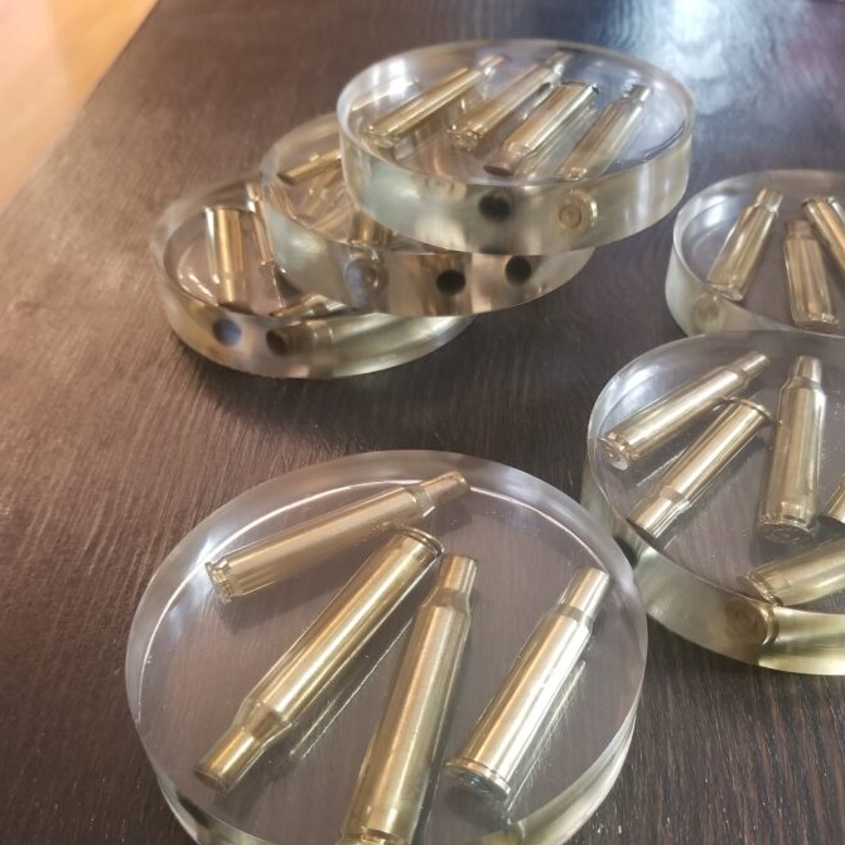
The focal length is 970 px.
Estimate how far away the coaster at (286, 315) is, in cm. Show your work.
Endpoints: (171, 204), (417, 359)
True size ≈ 8.9 cm
Apparent size = √((417 - 171)² + (359 - 204)²) = 291 px
Distance from the camera = focal length × true size / apparent size = 970 × 8.9 / 291 = 29.7 cm
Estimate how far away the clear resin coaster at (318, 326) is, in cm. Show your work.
Endpoints: (161, 213), (403, 365)
True size ≈ 8.7 cm
Apparent size = √((403 - 161)² + (365 - 213)²) = 286 px
Distance from the camera = focal length × true size / apparent size = 970 × 8.7 / 286 = 29.5 cm
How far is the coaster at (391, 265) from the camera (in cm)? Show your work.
Endpoints: (270, 148), (547, 294)
True size ≈ 9.2 cm
Apparent size = √((547 - 270)² + (294 - 148)²) = 313 px
Distance from the camera = focal length × true size / apparent size = 970 × 9.2 / 313 = 28.5 cm
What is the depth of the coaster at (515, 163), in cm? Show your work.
Endpoints: (340, 149), (692, 149)
True size ≈ 9.9 cm
Apparent size = 692 - 340 = 352 px
Distance from the camera = focal length × true size / apparent size = 970 × 9.9 / 352 = 27.3 cm
